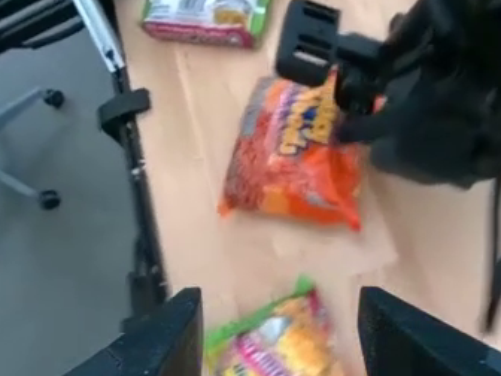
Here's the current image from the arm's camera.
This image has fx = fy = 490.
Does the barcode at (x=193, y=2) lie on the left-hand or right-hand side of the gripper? Left!
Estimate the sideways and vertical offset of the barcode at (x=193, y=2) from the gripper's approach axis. You'd move 6.0 cm to the left and 9.2 cm up.
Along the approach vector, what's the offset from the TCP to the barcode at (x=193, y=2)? Close to 43.6 cm.
